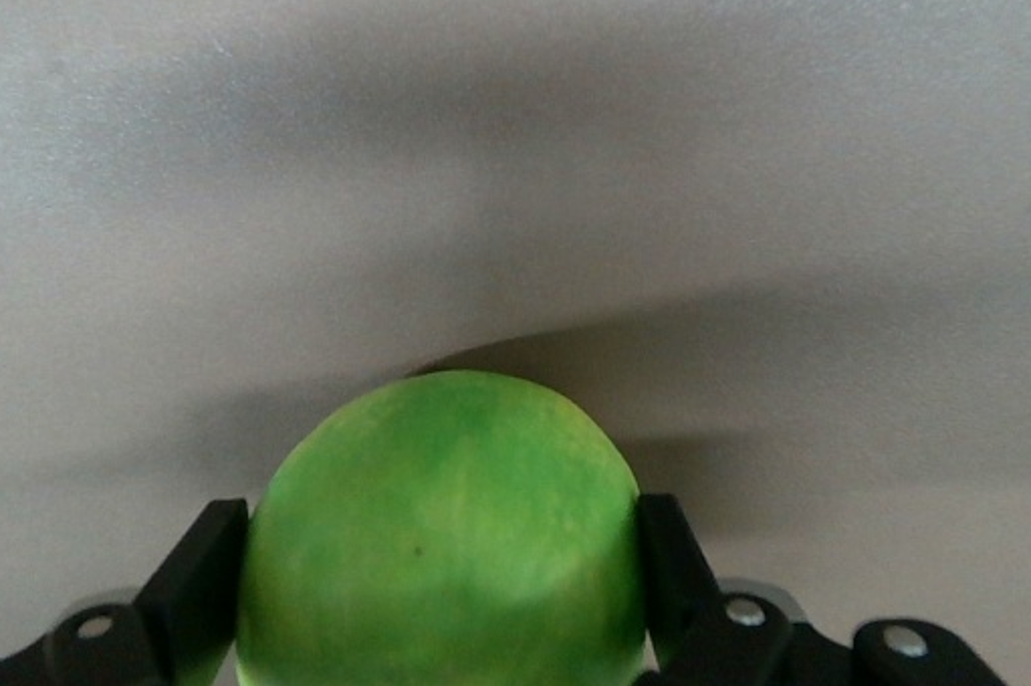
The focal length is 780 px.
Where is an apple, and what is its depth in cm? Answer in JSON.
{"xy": [442, 551], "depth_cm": 12.1}
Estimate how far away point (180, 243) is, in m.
0.18
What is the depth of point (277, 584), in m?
0.12
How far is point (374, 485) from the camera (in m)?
0.13
